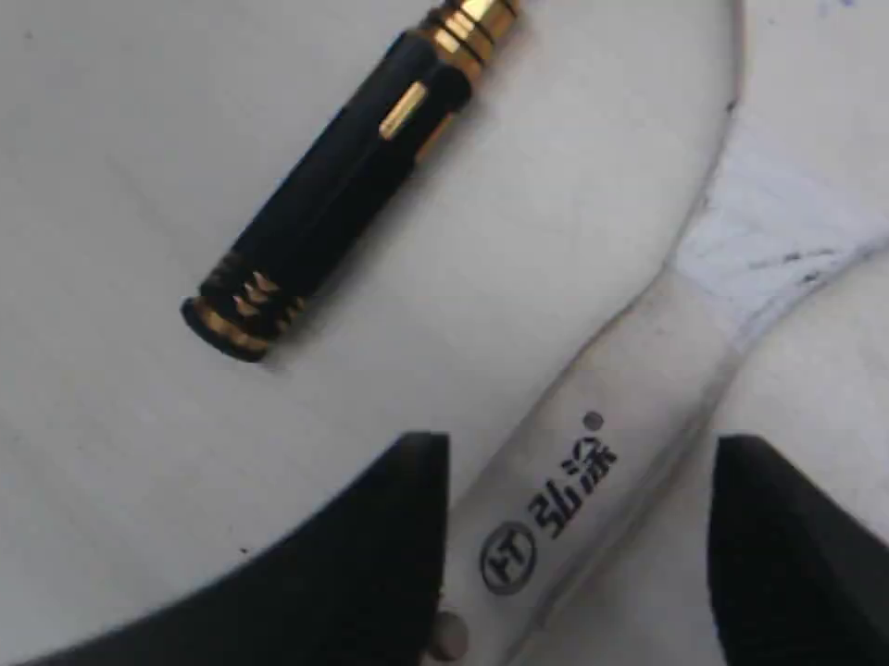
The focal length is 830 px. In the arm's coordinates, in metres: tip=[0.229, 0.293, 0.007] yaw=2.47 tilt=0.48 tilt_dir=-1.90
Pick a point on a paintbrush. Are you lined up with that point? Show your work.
Paintbrush: pixel (637, 371)
Going straight down, the gripper lands at: (602, 474)
Offset right in the picture ~ 0.005 m
Offset up in the picture ~ 0.018 m
Picture right, in the arm's axes = (cos(yaw), sin(yaw)) = (cos(2.47), sin(2.47)) = (-0.783, 0.622)
Picture up, in the arm's axes = (-sin(yaw), cos(yaw)) = (-0.622, -0.783)
Move = offset right * picture right + offset up * picture up = 0.005 * (-0.783, 0.622) + 0.018 * (-0.622, -0.783) = (-0.015, -0.011) m
Goal = tip + move = (0.229, 0.293) + (-0.015, -0.011) = (0.214, 0.282) m
Distance to move = sqrt((-0.015)**2 + (-0.011)**2) = 0.019 m
Lined up (within 0.02 m)? 0.019 < 0.02, so yes
